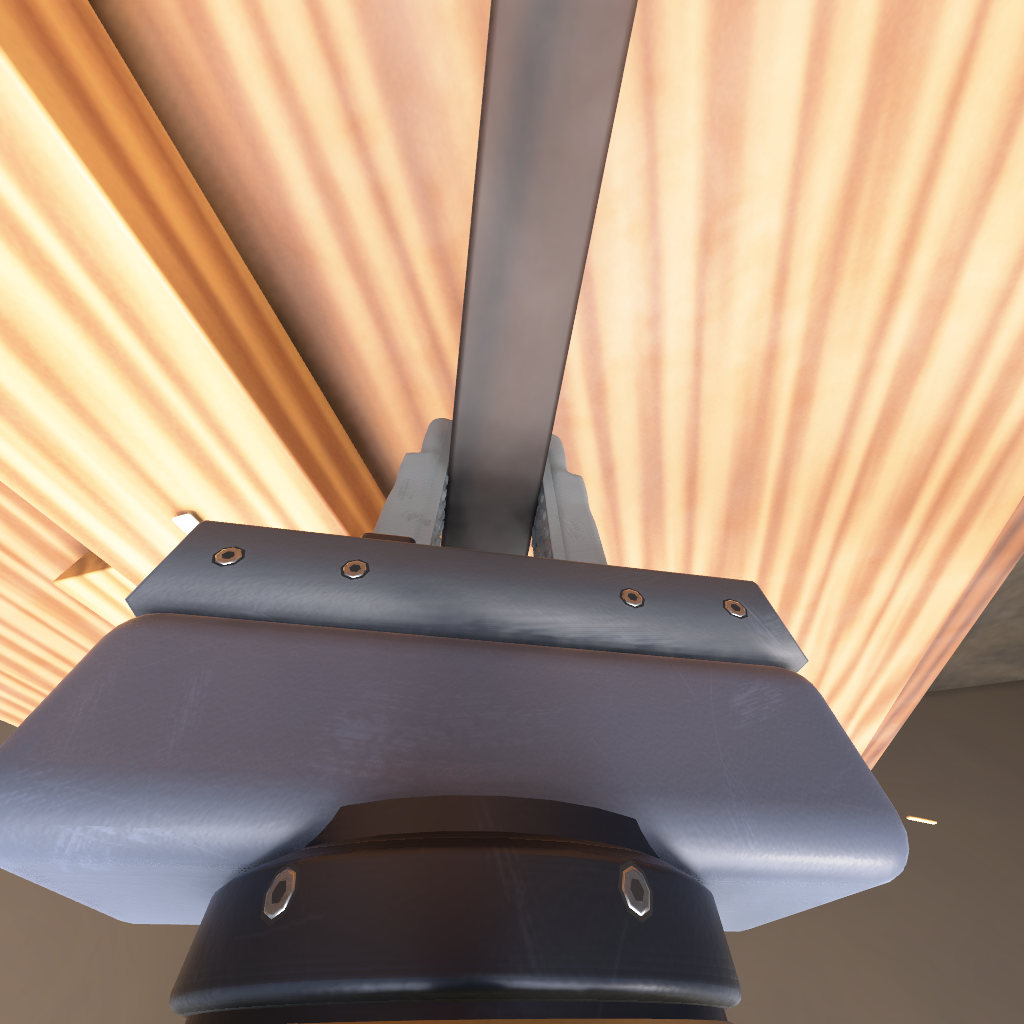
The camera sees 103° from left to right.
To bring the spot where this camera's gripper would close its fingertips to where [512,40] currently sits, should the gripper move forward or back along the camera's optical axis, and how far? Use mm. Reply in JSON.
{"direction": "back", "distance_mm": 78}

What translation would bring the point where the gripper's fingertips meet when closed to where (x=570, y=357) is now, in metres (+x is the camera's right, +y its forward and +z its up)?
(0.038, 0.052, 0.056)

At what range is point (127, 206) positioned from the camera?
0.398 feet

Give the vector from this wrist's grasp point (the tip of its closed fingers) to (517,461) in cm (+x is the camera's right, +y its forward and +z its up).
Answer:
(0.9, -3.9, -1.0)

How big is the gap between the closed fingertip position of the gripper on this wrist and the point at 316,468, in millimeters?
85

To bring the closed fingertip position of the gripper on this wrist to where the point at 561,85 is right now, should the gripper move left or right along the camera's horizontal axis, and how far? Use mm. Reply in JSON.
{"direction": "right", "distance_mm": 18}

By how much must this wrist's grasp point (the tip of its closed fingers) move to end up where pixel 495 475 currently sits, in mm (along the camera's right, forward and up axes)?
(2, -38, -14)

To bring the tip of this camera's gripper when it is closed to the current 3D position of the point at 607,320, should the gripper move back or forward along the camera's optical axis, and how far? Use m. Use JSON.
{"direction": "forward", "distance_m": 0.040}

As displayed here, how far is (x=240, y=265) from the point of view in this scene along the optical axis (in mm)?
164

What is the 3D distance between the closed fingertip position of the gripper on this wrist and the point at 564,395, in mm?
84

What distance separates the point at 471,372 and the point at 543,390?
0.021 metres

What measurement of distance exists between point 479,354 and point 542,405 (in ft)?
0.073

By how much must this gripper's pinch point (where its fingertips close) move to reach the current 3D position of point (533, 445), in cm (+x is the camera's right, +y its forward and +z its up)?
(1.4, -4.1, -0.6)

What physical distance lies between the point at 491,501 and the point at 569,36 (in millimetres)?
107

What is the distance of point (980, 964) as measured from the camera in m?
1.376

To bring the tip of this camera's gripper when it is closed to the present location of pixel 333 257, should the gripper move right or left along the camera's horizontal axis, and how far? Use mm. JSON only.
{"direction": "left", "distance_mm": 75}

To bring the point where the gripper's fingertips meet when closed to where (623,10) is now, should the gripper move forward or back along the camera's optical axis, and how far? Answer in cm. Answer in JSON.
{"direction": "back", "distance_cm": 7.9}

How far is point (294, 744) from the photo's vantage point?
4.7cm

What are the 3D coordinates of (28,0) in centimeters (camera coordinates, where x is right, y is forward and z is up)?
(-12.9, 10.7, 13.6)

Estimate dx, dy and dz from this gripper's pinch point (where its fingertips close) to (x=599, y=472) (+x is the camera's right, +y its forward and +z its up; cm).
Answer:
(6.3, 9.6, 0.0)
